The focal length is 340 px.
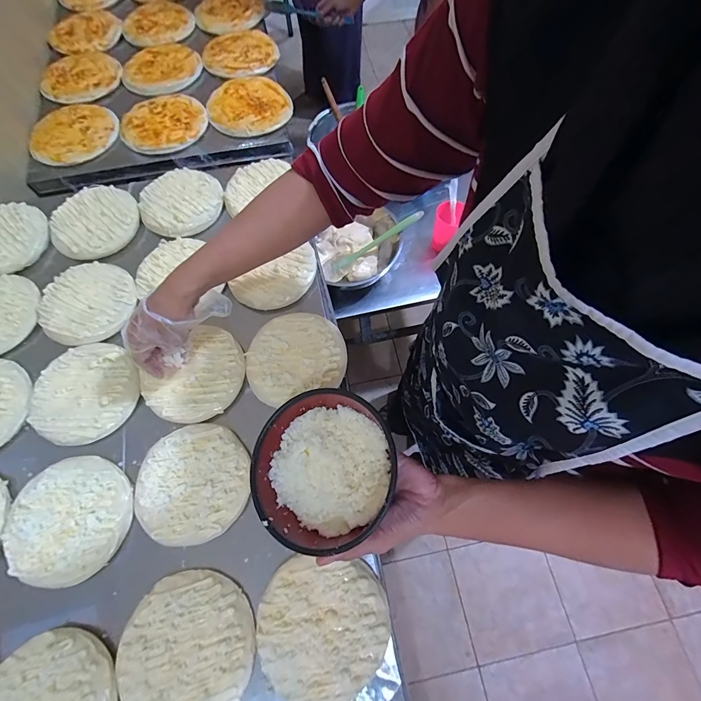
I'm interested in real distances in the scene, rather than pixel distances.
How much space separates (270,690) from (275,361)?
0.375 meters

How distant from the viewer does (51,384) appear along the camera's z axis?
498 mm

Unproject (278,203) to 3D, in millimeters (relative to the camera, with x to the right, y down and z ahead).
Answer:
(-77, -158, 367)

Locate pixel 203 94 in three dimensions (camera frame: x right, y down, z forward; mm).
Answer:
(-372, -649, 867)

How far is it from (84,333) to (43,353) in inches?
2.98

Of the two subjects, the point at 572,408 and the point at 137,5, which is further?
the point at 137,5

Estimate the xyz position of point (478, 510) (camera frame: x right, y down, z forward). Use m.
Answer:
(0.121, 0.151, 0.322)

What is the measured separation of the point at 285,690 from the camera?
14.14 inches

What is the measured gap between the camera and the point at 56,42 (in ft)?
3.130

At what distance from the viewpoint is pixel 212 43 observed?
929mm

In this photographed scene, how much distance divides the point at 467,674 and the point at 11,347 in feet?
4.434

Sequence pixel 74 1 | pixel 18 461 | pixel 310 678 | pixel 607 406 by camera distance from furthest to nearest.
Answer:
1. pixel 74 1
2. pixel 18 461
3. pixel 310 678
4. pixel 607 406

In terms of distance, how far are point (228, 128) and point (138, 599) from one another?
907 mm

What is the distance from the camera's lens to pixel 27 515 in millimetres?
424

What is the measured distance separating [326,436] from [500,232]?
0.811 feet

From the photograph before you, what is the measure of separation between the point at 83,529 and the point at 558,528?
0.531 meters

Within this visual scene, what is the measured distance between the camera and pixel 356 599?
1.272 ft

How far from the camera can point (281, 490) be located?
34.9 centimetres

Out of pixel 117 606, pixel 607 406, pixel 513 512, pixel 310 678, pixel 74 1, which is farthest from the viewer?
pixel 74 1

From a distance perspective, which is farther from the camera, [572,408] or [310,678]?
[310,678]

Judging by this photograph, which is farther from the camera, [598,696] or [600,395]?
[598,696]

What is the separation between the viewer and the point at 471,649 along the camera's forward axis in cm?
100.4

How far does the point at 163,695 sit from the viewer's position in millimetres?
354
